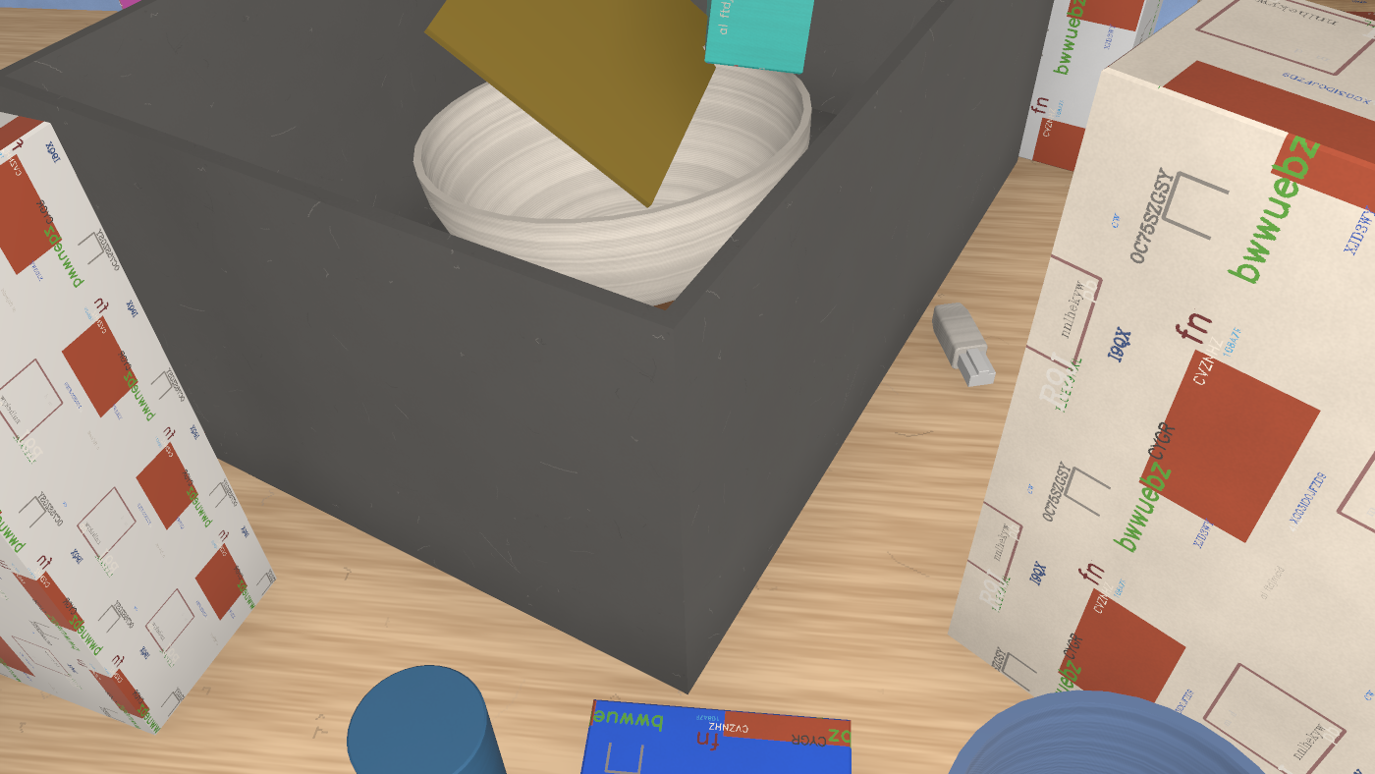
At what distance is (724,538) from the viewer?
0.347 m

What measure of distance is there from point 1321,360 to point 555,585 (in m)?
0.242

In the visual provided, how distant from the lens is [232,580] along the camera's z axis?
1.261ft

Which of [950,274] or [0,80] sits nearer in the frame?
[0,80]

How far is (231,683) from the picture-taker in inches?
14.92

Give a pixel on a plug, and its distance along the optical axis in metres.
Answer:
(962, 343), 0.478 metres

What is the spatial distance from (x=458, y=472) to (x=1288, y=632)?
246 millimetres

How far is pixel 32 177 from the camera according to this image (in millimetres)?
270

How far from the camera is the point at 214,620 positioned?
38.0 centimetres

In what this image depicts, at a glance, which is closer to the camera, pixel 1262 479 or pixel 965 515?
pixel 1262 479

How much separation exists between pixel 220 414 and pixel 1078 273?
0.327 metres

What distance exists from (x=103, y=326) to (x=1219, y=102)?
0.951 ft

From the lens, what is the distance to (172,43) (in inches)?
15.66

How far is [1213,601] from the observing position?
0.940 feet

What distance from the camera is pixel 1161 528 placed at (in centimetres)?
28.6

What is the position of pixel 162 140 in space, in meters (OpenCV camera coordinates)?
(-0.156, -0.073, 0.318)

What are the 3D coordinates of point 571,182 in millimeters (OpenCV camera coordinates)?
(-53, -93, 486)

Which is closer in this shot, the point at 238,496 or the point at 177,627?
the point at 177,627
